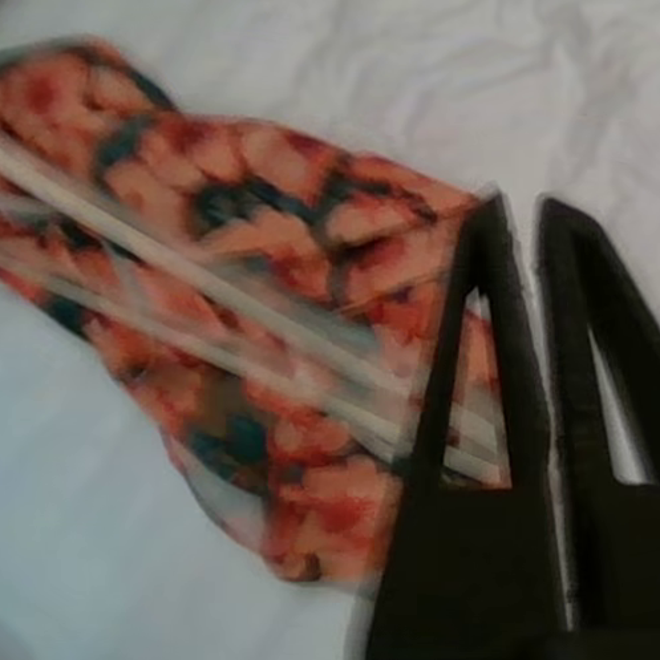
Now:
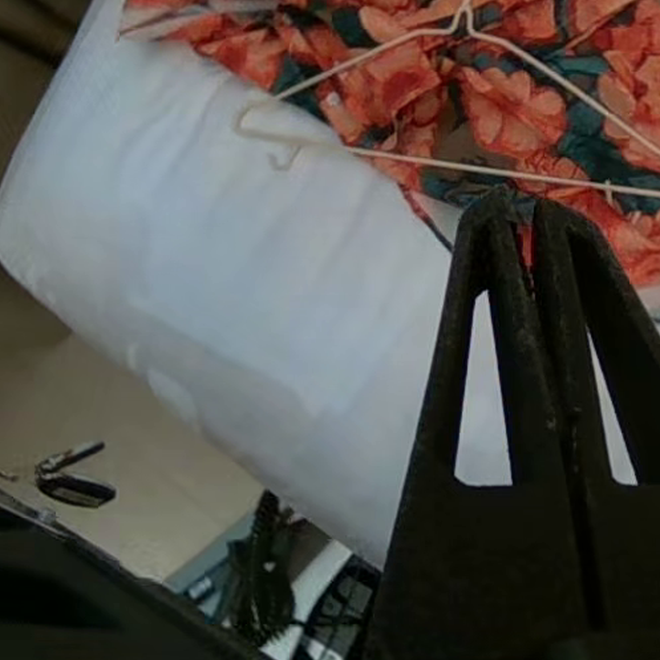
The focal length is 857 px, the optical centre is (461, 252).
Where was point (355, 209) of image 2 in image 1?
[111, 446]
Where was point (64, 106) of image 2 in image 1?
out of view
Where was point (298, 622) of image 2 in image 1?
out of view
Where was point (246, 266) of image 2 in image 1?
out of view
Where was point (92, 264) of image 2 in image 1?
out of view
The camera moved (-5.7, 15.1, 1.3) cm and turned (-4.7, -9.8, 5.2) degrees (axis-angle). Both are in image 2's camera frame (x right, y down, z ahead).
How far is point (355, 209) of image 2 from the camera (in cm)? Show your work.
In image 1: (111, 446)
Lens distortion: small
Corrected for the turn = (111, 446) rotated by (4.7, 9.8, -5.2) degrees = (291, 388)
Parallax in y = 388 - 209 = 179 px
Pixels from centre = 388 - 252 = 136 px
Depth = (focal length * move down - pixels from centre * move ahead) / parallax = (857 * 15.1 - 136 * 1.3) / 179 = (12940.7 - 176.8) / 179 = 12763.9 / 179 = 71.3 cm
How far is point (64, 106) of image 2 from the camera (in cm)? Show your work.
In image 1: out of view, so can't triangulate
Depth: about 84.7 cm
